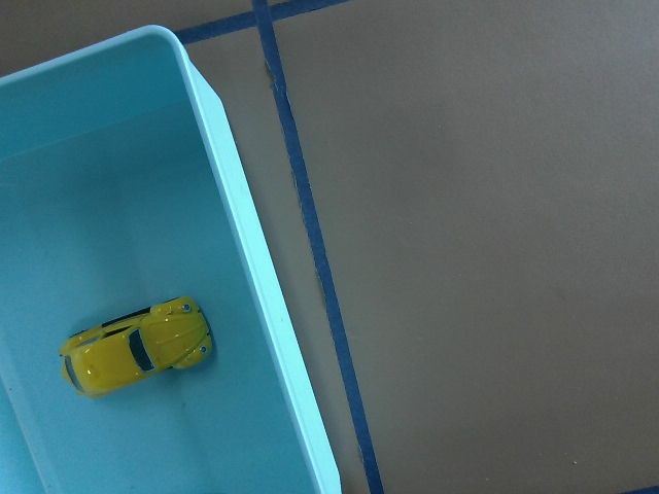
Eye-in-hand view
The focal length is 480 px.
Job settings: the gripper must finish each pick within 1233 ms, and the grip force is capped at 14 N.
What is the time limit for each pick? Each pick must finish within 1233 ms.
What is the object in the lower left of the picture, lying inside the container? It is a yellow toy car.
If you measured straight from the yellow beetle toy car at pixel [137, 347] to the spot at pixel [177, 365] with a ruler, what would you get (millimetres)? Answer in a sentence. The vector from the yellow beetle toy car at pixel [137, 347] to the spot at pixel [177, 365] has a length of 30 mm.
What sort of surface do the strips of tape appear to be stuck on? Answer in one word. Tabletop
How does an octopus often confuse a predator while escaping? It squirts a cloud of dark ink into the water.
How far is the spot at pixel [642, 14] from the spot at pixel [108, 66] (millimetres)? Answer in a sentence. A string stretched from the spot at pixel [642, 14] to the spot at pixel [108, 66] would measure 342 mm.
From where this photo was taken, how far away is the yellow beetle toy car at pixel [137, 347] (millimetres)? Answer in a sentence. The camera is separated from the yellow beetle toy car at pixel [137, 347] by 321 mm.
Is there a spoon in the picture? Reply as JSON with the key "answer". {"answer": "no"}
